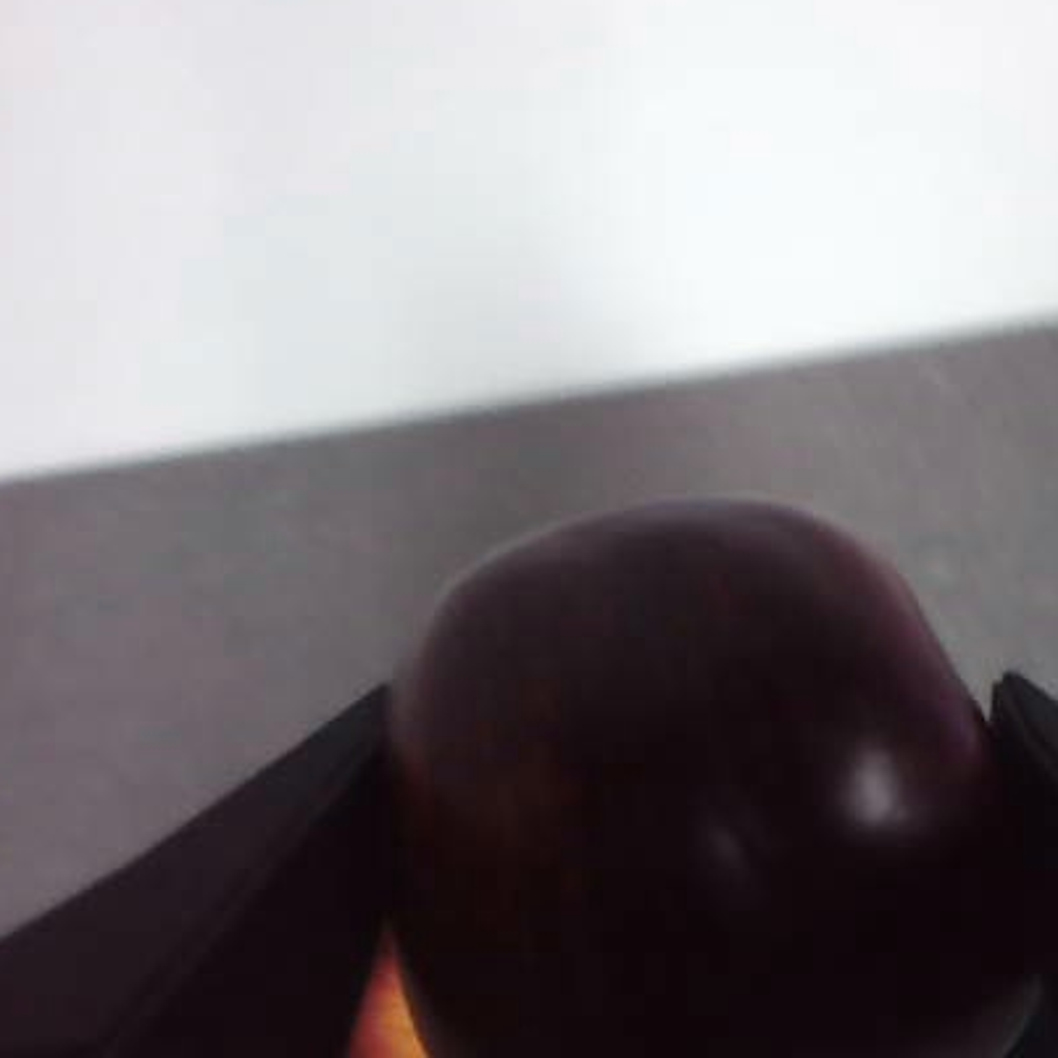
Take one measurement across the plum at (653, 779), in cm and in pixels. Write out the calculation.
Real size ≈ 5.1 cm
Edge pixels: (398, 779), (998, 779)
Apparent size = 998 - 398 = 600 px
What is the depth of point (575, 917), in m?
0.085
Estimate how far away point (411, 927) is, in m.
0.096
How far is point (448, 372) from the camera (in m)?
0.679
